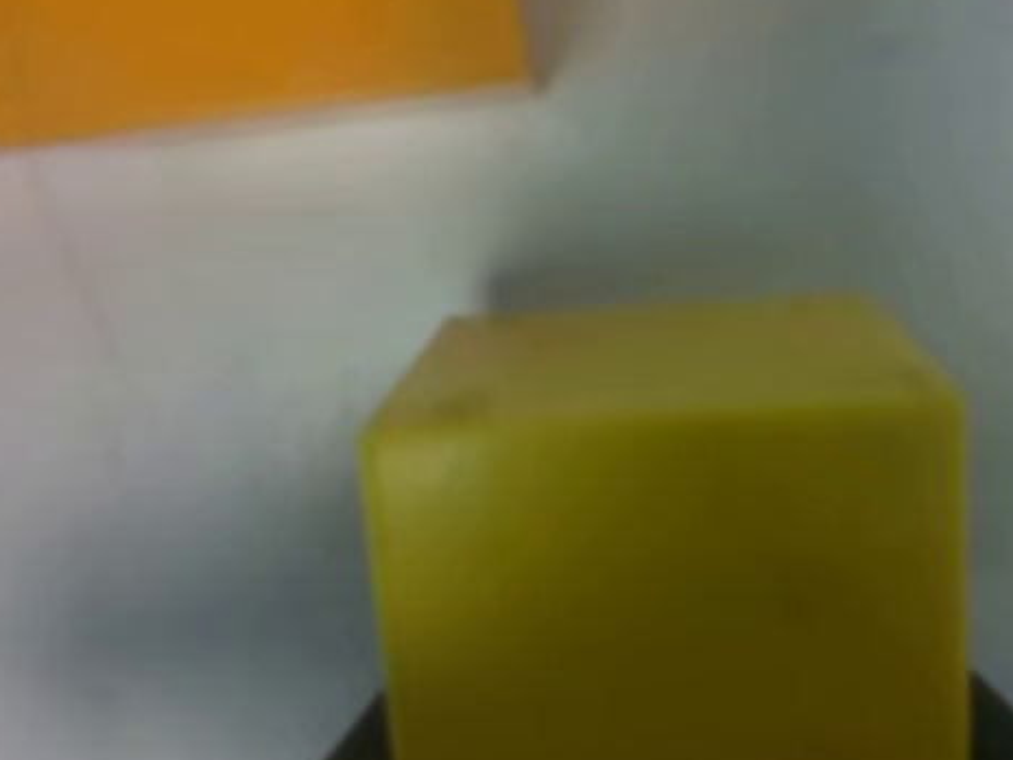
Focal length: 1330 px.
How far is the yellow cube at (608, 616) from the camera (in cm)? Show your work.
Physical span ≈ 3.9 cm
Edge pixels: (381, 620), (966, 611)
Apparent span = √((966 - 381)² + (620 - 611)²) = 585 px
Depth = focal length · physical span / apparent span = 1330 · 3.9 / 585 = 8.9 cm
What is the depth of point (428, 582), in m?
0.089
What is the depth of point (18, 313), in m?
0.142
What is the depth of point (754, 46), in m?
0.139
